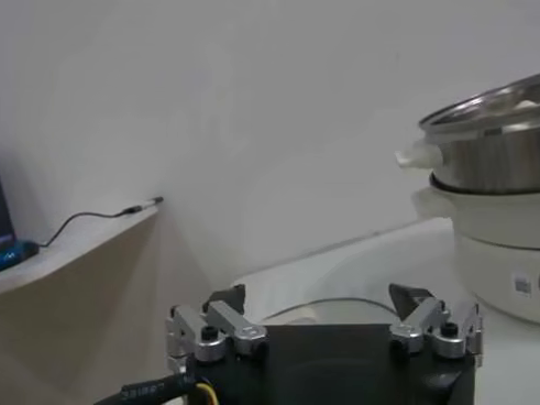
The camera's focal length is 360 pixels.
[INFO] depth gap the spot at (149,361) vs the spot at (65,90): 13.3 cm
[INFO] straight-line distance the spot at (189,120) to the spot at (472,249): 58.0 cm
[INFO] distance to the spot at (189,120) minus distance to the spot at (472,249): 37.7 cm
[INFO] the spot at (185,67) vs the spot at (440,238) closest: the spot at (440,238)
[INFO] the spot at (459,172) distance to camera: 34.9 cm
